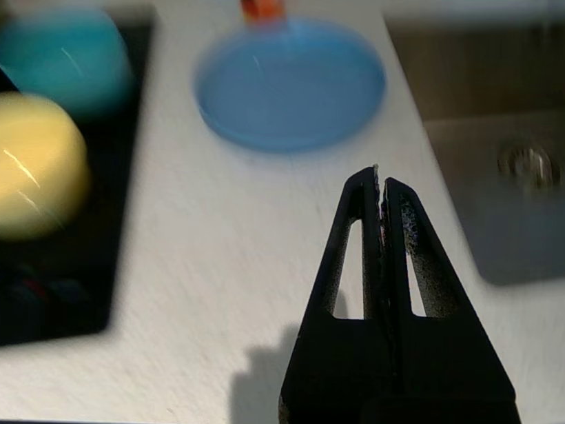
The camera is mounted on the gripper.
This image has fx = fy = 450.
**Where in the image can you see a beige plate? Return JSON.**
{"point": null}

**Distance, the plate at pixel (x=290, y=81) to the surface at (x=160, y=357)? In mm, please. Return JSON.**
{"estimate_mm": 316}

